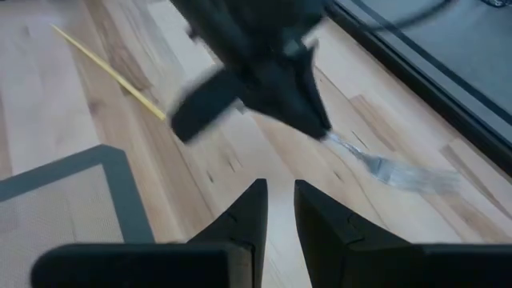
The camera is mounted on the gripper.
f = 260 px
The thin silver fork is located 0.24 metres from the end effector's fingertips.
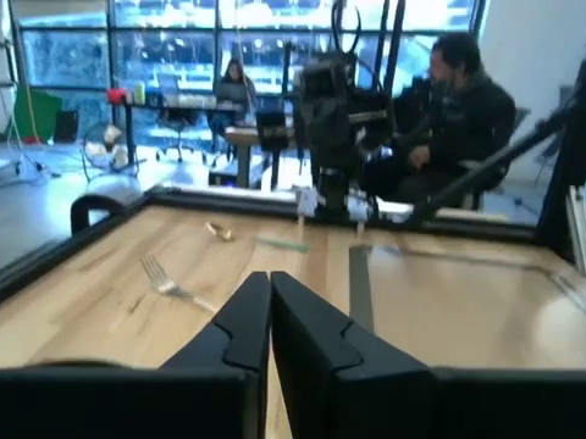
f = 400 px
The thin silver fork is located 0.42 metres from the end effector's fingertips.
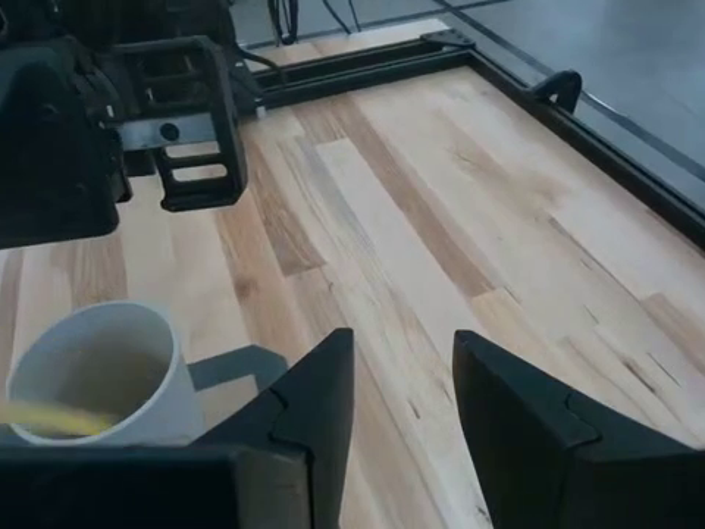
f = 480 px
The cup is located 0.23 metres from the end effector's fingertips.
